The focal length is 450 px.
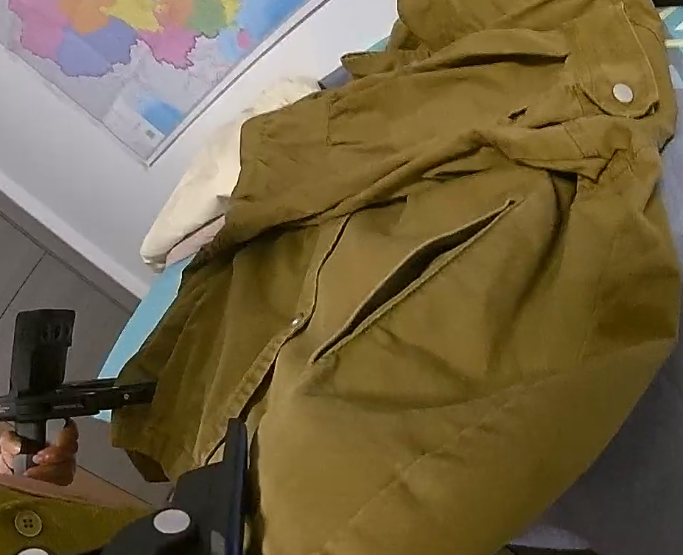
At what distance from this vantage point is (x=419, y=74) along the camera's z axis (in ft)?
1.232

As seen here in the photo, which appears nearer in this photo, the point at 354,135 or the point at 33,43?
the point at 354,135

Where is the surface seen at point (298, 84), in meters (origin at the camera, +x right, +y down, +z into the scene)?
(-0.056, -0.303, 0.674)

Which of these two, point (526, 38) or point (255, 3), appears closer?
point (526, 38)

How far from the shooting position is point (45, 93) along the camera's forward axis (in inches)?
36.31

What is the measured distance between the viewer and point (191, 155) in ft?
3.276

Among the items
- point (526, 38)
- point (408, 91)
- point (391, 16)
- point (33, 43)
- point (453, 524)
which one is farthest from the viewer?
point (33, 43)

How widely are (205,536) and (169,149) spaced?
1.063 meters

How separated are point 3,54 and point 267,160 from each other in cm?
90.9

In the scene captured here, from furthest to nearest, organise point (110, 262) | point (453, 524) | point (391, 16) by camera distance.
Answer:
point (110, 262), point (391, 16), point (453, 524)

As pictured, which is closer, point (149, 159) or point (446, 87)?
point (446, 87)

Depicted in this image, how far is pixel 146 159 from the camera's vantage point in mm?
1057

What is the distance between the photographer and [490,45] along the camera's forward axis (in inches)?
12.58

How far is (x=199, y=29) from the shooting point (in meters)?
0.686

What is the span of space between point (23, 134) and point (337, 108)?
1.165m

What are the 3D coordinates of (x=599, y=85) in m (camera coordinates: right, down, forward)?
(0.160, -0.118, 0.228)

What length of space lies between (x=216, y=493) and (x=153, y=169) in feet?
3.779

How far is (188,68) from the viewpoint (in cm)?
77.2

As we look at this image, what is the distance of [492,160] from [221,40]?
2.007ft

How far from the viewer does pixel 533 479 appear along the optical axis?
0.072m

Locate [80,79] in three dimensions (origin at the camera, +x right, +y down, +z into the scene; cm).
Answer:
(-56.5, -47.8, 85.8)

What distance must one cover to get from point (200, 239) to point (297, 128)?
0.297 m

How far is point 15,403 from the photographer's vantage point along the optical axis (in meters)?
0.376
